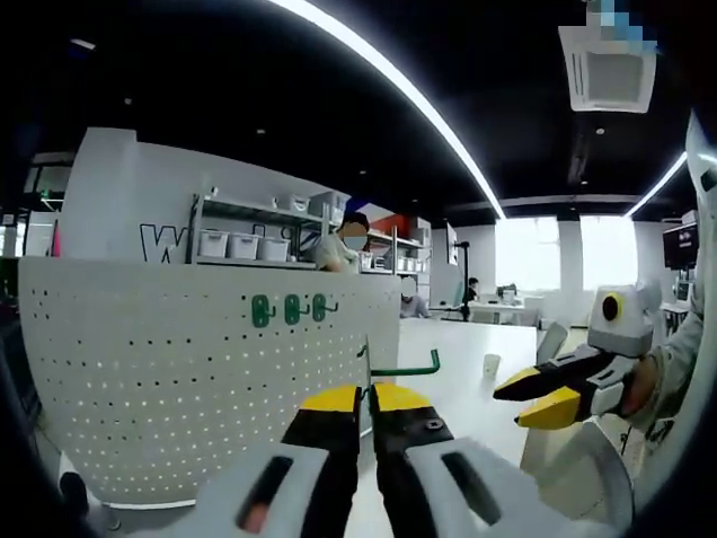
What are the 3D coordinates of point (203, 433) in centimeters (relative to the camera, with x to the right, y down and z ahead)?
(-20.8, 21.7, 21.0)

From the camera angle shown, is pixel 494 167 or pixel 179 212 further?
pixel 494 167

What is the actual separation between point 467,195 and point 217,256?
4717 millimetres

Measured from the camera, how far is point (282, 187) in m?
3.081

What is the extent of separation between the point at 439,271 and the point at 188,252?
5212 mm

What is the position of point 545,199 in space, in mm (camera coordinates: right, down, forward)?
(3995, -1528, 3811)

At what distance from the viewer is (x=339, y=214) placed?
3.106 meters

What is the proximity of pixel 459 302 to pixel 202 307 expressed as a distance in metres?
2.336

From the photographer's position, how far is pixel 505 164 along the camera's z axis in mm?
3037

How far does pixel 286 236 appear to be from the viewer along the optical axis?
125.60 inches

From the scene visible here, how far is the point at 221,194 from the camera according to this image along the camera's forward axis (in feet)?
7.910

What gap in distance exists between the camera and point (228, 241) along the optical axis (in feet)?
6.747

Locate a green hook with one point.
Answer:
(407, 371)

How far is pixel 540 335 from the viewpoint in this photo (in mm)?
3863

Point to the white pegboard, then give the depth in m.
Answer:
(166, 370), 0.192 m

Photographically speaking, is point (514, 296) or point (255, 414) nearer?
point (255, 414)

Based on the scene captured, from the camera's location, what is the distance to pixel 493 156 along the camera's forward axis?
2.902 meters

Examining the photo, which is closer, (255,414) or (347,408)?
(347,408)

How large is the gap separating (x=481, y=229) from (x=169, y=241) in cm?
626.9
